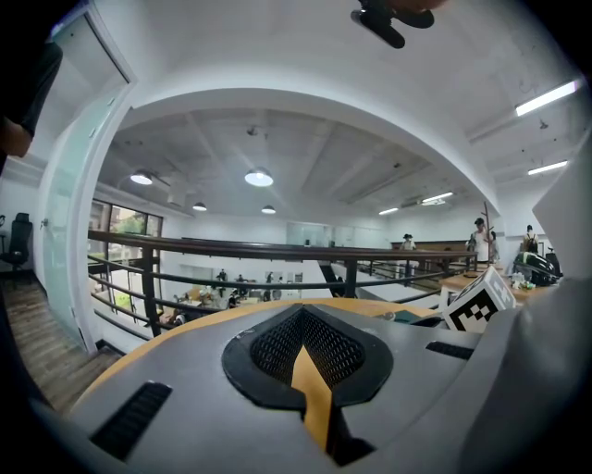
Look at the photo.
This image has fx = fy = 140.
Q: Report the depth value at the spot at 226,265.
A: 5.91m
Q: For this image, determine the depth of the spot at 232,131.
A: 2.51m
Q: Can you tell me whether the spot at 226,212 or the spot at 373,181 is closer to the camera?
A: the spot at 373,181
